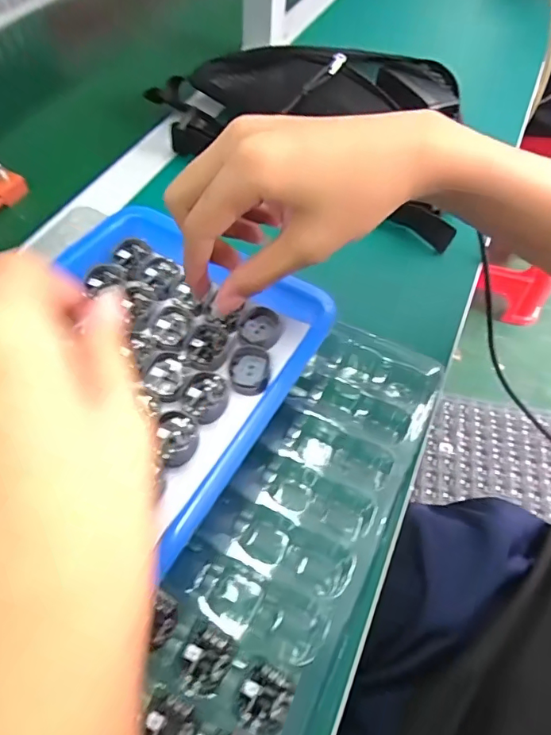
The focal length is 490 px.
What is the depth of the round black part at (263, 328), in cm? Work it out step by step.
Opposite edges: (241, 322), (280, 336)
Physical size ≈ 2.7 cm
Size in pixels = √((280 - 241)² + (336 - 322)²) = 41 px
Depth = focal length · physical size / size in pixels = 490 · 2.7 / 41 = 32.3 cm
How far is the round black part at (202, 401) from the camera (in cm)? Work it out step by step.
Opposite edges: (205, 372), (205, 424)
Physical size ≈ 3.0 cm
Size in pixels = 424 - 372 = 52 px
Depth = focal length · physical size / size in pixels = 490 · 3.0 / 52 = 28.3 cm
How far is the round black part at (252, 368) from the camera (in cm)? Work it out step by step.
Opposite edges: (249, 346), (249, 395)
Physical size ≈ 3.0 cm
Size in pixels = 395 - 346 = 49 px
Depth = focal length · physical size / size in pixels = 490 · 3.0 / 49 = 30.0 cm
